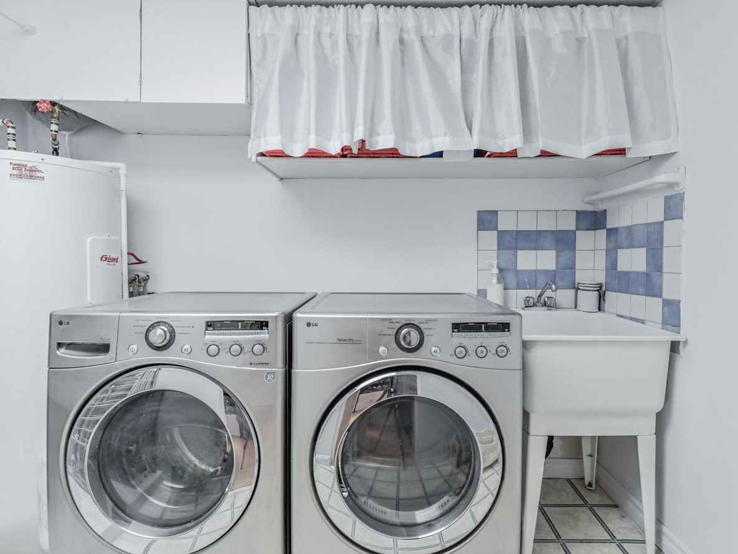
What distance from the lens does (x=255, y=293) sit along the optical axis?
82.5 inches

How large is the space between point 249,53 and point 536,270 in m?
1.70

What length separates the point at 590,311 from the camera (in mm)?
2119

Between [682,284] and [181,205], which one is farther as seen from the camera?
[181,205]

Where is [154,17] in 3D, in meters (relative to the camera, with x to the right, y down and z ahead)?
(-0.86, -1.03, 1.69)

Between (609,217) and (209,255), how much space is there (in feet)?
6.73

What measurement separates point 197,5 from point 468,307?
160cm

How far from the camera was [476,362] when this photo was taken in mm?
1380

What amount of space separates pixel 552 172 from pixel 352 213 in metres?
1.01

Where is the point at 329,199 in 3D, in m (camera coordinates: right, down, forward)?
(-0.21, -0.41, 2.21)

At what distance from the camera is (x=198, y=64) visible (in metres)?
1.69

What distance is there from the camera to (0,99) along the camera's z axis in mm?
1980

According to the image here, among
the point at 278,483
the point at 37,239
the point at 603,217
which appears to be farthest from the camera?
the point at 603,217

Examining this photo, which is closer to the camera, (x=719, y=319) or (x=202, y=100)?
(x=719, y=319)

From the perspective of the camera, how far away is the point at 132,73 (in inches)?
66.7

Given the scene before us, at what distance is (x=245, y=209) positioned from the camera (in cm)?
221

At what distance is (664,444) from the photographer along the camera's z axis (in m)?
1.70

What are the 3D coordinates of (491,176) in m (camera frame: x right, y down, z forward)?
(0.63, -0.51, 2.17)

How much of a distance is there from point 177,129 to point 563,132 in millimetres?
1785

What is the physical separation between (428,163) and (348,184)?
1.66 feet

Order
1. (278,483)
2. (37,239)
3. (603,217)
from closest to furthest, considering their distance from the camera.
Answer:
(278,483), (37,239), (603,217)

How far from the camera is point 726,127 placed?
4.61ft

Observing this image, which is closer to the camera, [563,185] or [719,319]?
[719,319]
